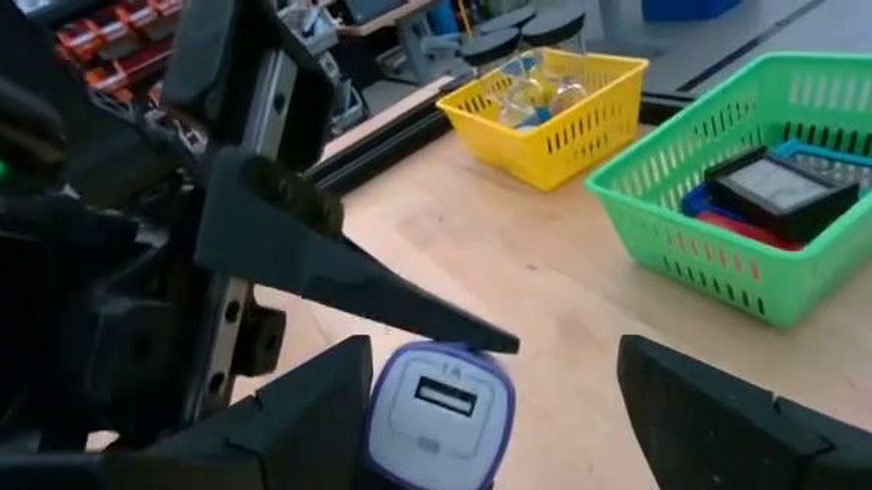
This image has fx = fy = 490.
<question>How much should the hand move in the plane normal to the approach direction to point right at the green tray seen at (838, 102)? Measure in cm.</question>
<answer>Right by 19.9 cm, up by 5.1 cm</answer>
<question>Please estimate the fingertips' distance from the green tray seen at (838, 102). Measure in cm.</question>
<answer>27.3 cm</answer>
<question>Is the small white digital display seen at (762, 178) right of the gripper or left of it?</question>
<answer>Right</answer>
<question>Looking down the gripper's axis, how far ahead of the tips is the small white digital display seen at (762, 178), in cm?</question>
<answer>15.0 cm</answer>
